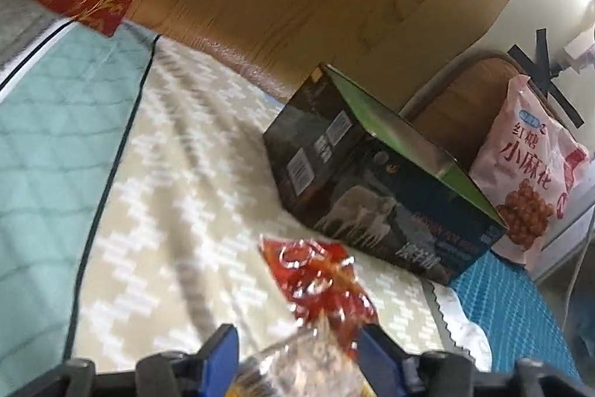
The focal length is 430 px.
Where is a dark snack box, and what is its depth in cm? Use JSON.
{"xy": [353, 170], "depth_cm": 28.1}
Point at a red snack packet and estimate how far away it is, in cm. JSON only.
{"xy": [315, 275], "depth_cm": 26.1}
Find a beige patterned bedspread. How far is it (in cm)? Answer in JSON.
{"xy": [175, 265], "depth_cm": 20.0}
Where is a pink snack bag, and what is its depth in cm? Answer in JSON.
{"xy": [528, 165], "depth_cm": 53.6}
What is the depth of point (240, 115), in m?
0.374
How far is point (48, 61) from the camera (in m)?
0.229
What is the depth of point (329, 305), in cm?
24.9
